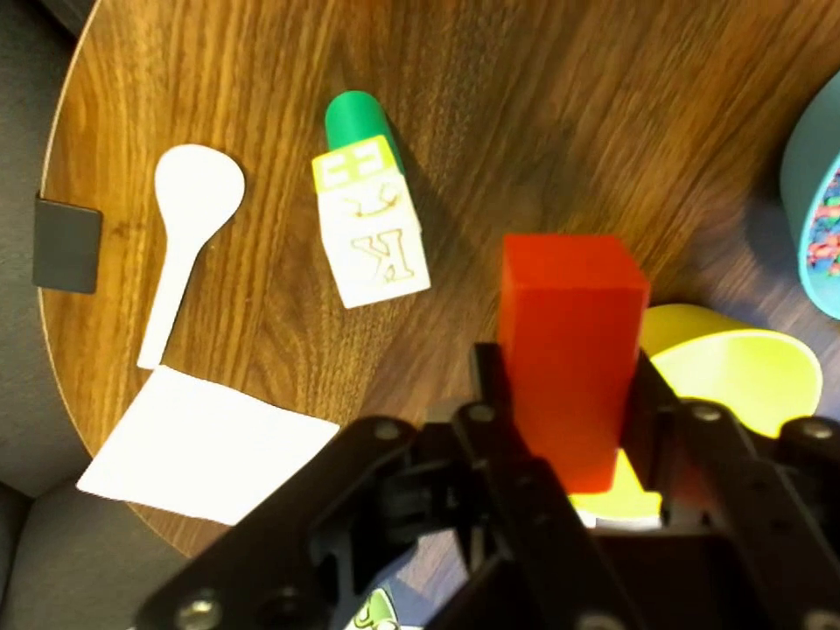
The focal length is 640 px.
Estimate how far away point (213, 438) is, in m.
0.411
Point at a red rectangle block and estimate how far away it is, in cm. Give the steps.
Location: (574, 281)
Edges: (504, 358), (635, 367)
Apparent size = √((635 − 504)² + (367 − 358)²) = 131 px
Physical size ≈ 3.0 cm
Distance = focal length × physical size / apparent size = 640 × 3.0 / 131 = 14.7 cm
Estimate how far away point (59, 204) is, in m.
0.295
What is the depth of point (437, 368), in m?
0.414
